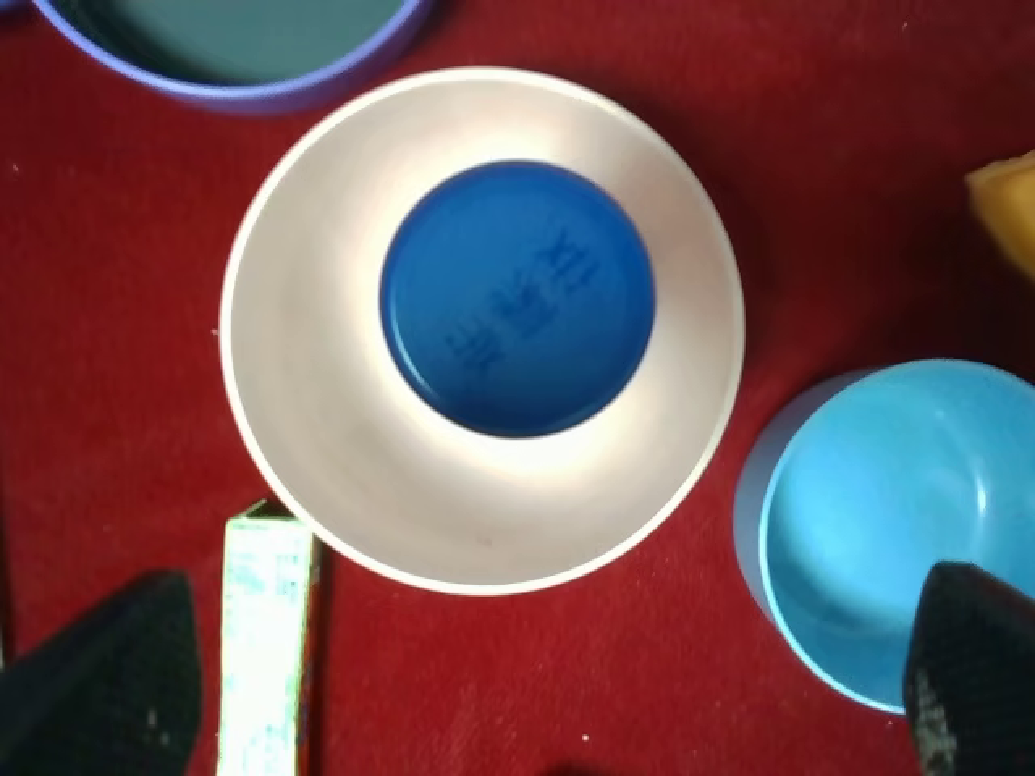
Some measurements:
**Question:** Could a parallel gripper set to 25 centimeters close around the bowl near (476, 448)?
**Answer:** yep

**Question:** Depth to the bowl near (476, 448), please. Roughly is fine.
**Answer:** 0.36 meters

